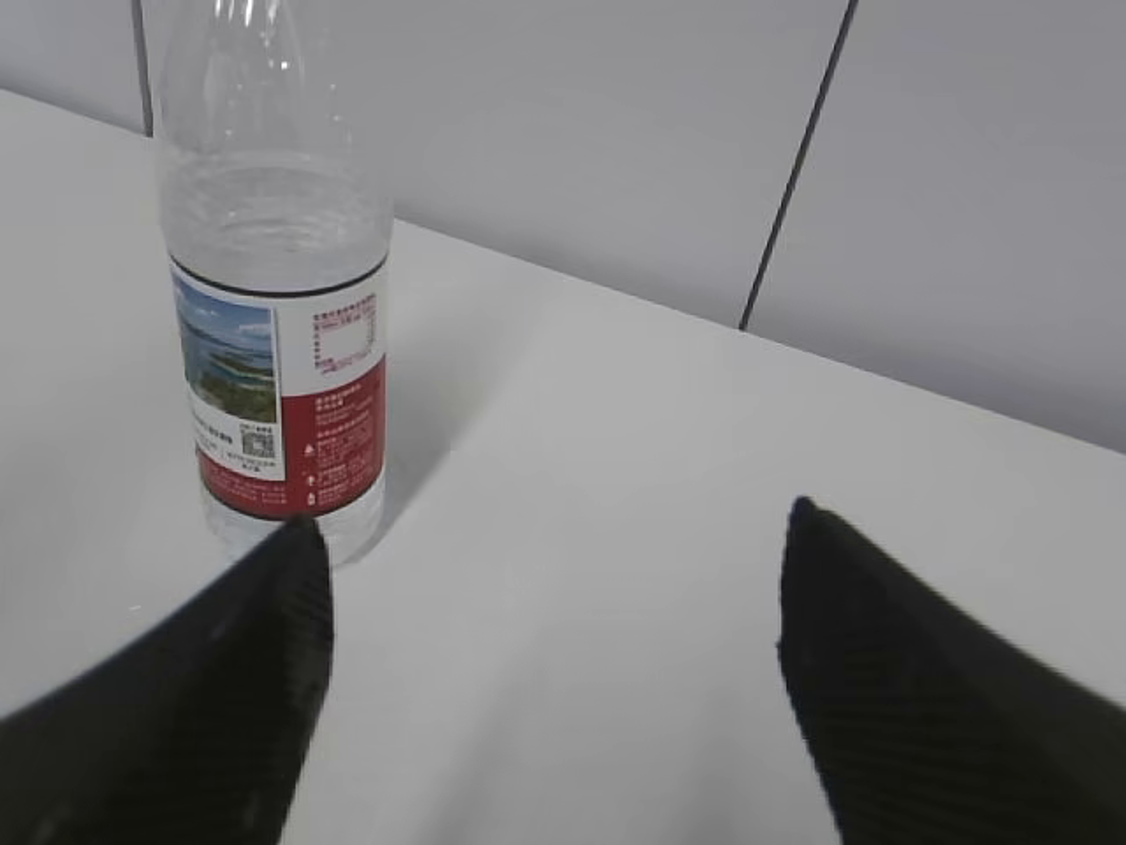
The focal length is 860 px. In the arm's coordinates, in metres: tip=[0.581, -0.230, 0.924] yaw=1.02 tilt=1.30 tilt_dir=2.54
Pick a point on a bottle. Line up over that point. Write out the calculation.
Bottle: pixel (275, 300)
Going straight down, the gripper lands: below the image
Gap right in the image ≈ -0.067 m
Gap up in the image ≈ 0.126 m
Image right, in the arm's axes = (cos(yaw), sin(yaw)) = (cos(1.02), sin(1.02)) = (0.523, 0.852)
Image up, in the arm's axes = (-sin(yaw), cos(yaw)) = (-0.852, 0.523)
Move = gap right × image right + gap up × image up = -0.067 × (0.523, 0.852) + 0.126 × (-0.852, 0.523) = (-0.142, 0.009) m
New position = tip + move = (0.581, -0.230) + (-0.142, 0.009) = (0.439, -0.221) m
Distance to move = √((-0.142)² + 0.009²) = 0.142 m
Lined up to begin with (within 0.02 m)? 0.142 ≥ 0.02, so no
